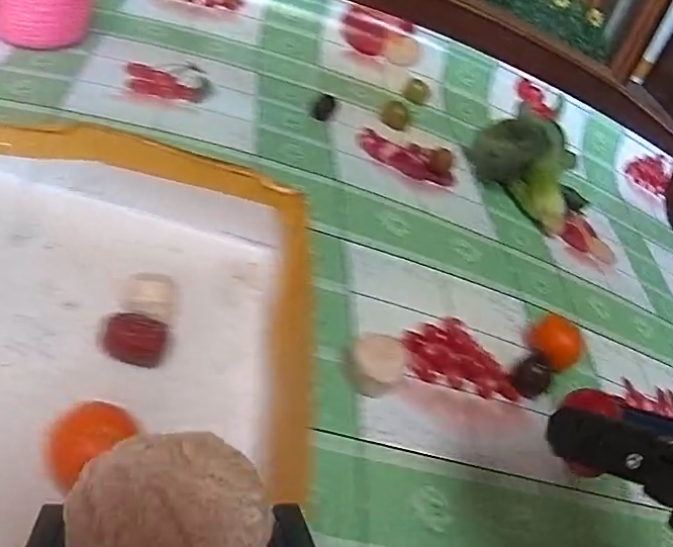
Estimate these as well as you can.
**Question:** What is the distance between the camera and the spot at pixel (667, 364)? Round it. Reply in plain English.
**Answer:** The spot at pixel (667, 364) sits 0.47 m from the camera.

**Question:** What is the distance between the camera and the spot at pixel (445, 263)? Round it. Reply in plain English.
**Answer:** The spot at pixel (445, 263) sits 0.41 m from the camera.

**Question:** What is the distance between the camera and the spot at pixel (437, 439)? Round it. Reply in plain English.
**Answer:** The spot at pixel (437, 439) sits 0.30 m from the camera.

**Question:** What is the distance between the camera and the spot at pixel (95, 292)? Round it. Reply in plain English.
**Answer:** The spot at pixel (95, 292) sits 0.27 m from the camera.

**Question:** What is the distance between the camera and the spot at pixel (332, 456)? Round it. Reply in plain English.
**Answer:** The spot at pixel (332, 456) sits 0.26 m from the camera.

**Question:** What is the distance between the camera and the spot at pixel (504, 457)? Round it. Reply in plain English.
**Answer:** The spot at pixel (504, 457) sits 0.31 m from the camera.

